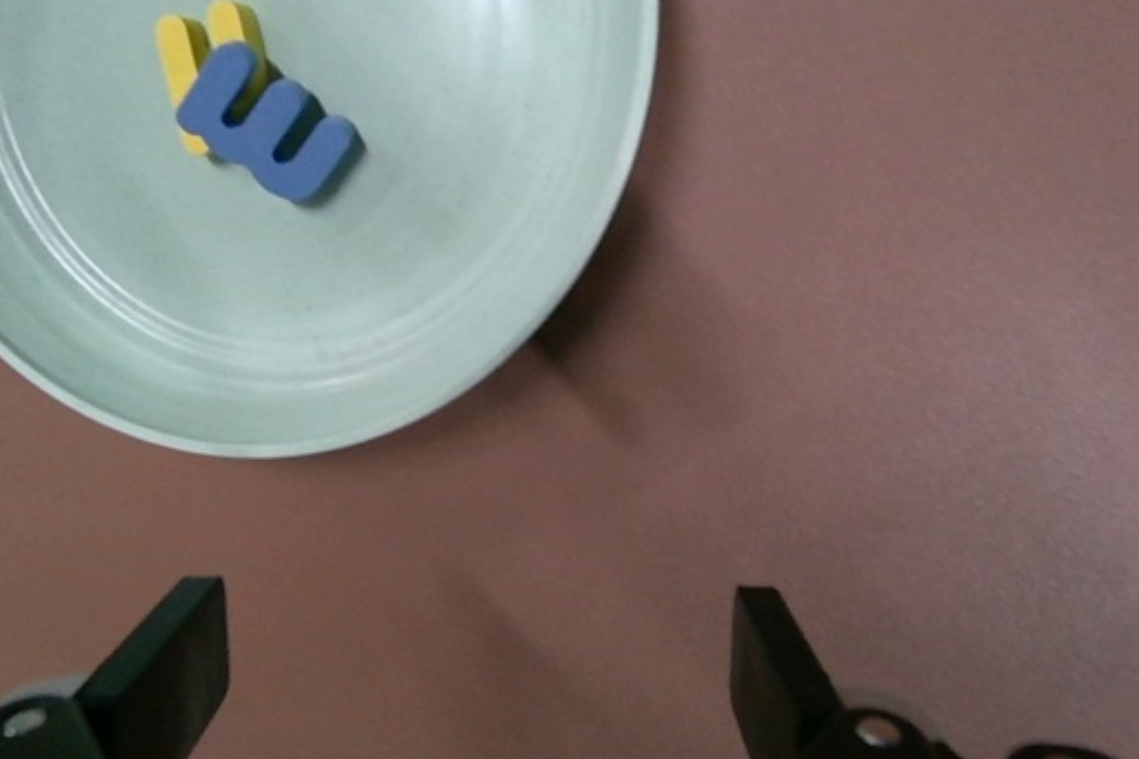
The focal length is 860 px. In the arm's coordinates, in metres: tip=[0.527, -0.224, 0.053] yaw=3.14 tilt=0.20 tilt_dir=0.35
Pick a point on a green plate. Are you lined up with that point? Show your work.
Green plate: at (551, 94)
Going straight down, the gripper lands at: (538, 507)
Gap right in the picture ~ 0.007 m
Gap up in the picture ~ 0.103 m
Picture right, in the arm's axes = (cos(yaw), sin(yaw)) = (cos(3.14), sin(3.14)) = (-1.000, 0.002)
Picture up, in the arm's axes = (-sin(yaw), cos(yaw)) = (-0.002, -1.000)
Move = gap right * picture right + gap up * picture up = 0.007 * (-1.000, 0.002) + 0.103 * (-0.002, -1.000) = (-0.007, -0.103) m
Goal = tip + move = (0.527, -0.224) + (-0.007, -0.103) = (0.520, -0.327) m
Length of the move = sqrt((-0.007)**2 + (-0.103)**2) = 0.103 m
Lined up (within 0.02 m)? 0.103 >= 0.02, so no
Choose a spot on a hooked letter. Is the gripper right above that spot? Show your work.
Hooked letter: at (189, 54)
Going straight down, the gripper lands at: (538, 507)
Gap right in the picture ~ -0.080 m
Gap up in the picture ~ 0.116 m
Picture right, in the arm's axes = (cos(yaw), sin(yaw)) = (cos(3.14), sin(3.14)) = (-1.000, 0.002)
Picture up, in the arm's axes = (-sin(yaw), cos(yaw)) = (-0.002, -1.000)
Move = gap right * picture right + gap up * picture up = -0.080 * (-1.000, 0.002) + 0.116 * (-0.002, -1.000) = (0.080, -0.116) m
Goal = tip + move = (0.527, -0.224) + (0.080, -0.116) = (0.607, -0.340) m
Length of the move = sqrt(0.080**2 + (-0.116)**2) = 0.141 m
Lined up (within 0.02 m)? 0.141 >= 0.02, so no
